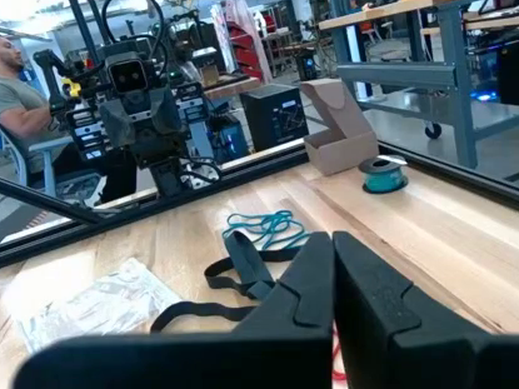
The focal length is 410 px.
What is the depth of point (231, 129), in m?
2.569
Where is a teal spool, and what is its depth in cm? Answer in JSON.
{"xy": [385, 179], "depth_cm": 57.4}
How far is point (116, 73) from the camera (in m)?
0.541
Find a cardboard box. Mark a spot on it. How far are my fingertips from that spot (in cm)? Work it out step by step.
Where the fingertips would meet: pixel (340, 251), depth: about 10.9 cm
Cardboard box: pixel (344, 145), depth: about 68.7 cm
Forward = object depth - fingertip depth = 68.7 - 10.9 = 57.8 cm
Right of the fingertips: about 6.3 cm
Down from the fingertips: about -8.0 cm
Straight-line distance = sqrt(forward^2 + right^2 + down^2) = sqrt(57.8^2 + 6.3^2 + (-8.0)^2) = 58.7 cm
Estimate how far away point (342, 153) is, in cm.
69.1
